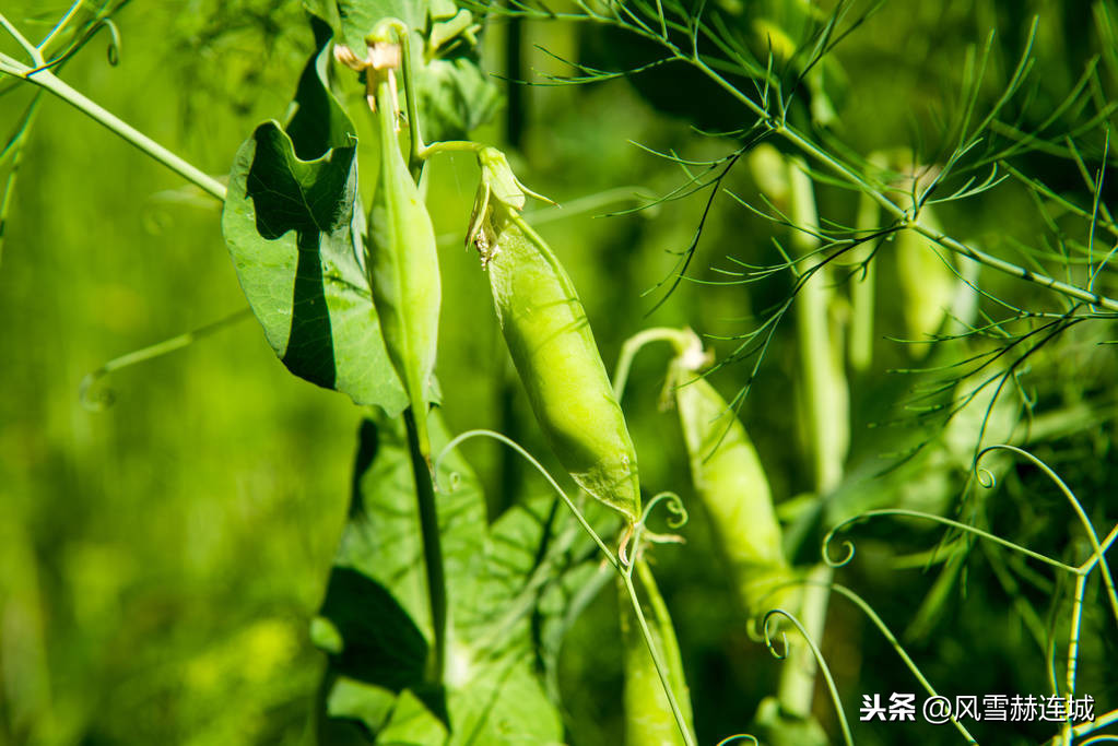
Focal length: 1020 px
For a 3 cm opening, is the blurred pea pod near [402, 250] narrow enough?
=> yes
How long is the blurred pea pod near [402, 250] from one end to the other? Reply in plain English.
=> I'd say 7.2 cm.
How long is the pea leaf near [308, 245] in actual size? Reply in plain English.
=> That's around 7.1 cm.
